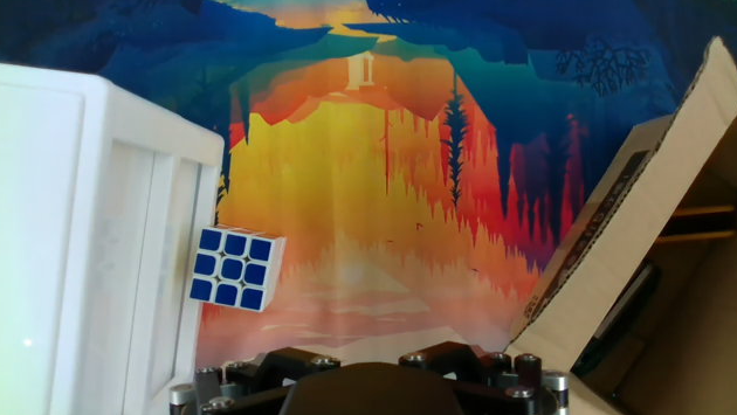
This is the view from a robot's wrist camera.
i need the depth for point (x=5, y=400)
[1] 1091 millimetres
[2] 522 millimetres
[3] 250 millimetres
[4] 2278 millimetres
[3] 250 millimetres
Say the depth of point (x=425, y=102).
[1] 633 millimetres
[2] 446 millimetres
[2] 446 millimetres
What's the distance to point (x=121, y=43) from the camera position?
[1] 657 millimetres
[2] 444 millimetres
[2] 444 millimetres
How far into the scene is point (x=211, y=185), counting from the camera?
[1] 437 millimetres
[2] 239 millimetres
[1] 437 millimetres
What's farther from the viewpoint: point (x=565, y=358) or point (x=95, y=163)?
[1] point (x=95, y=163)
[2] point (x=565, y=358)
[2] point (x=565, y=358)
Check: point (x=68, y=322) nearer than 100 millimetres to camera?
[1] Yes
[2] No
[2] No
Let me check the distance from point (x=95, y=163) to point (x=121, y=43).
[1] 150 millimetres
[2] 241 millimetres
[3] 58 millimetres
[4] 93 millimetres
[2] 241 millimetres
